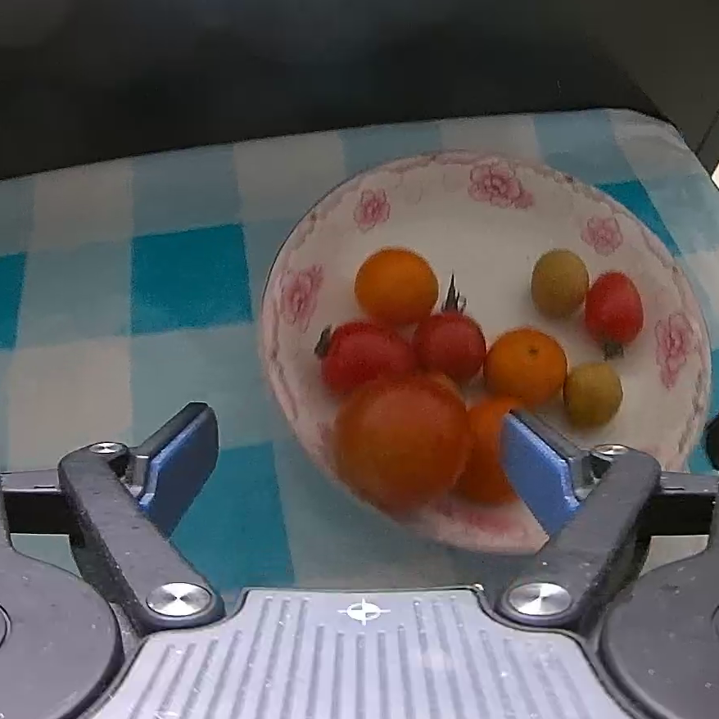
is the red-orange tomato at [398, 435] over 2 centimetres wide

yep

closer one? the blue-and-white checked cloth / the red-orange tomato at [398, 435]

red-orange tomato

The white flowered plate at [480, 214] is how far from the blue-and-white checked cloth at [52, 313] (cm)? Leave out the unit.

20.9

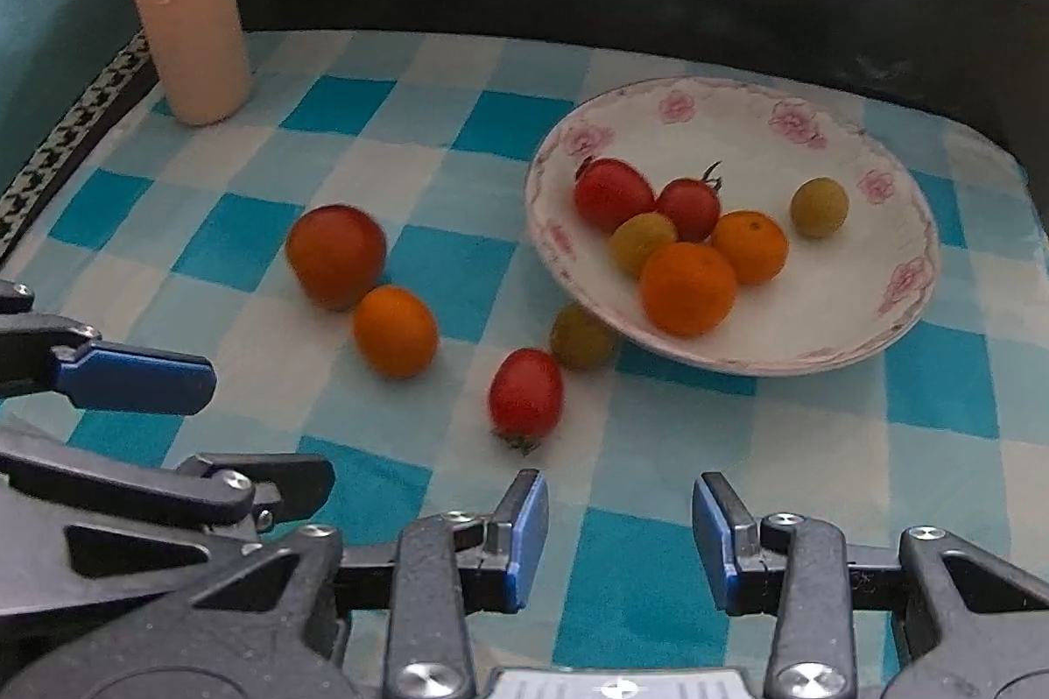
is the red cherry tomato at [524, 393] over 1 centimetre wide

yep

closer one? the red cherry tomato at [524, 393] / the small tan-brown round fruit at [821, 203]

red cherry tomato

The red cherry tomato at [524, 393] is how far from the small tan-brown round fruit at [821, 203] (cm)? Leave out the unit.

16.1

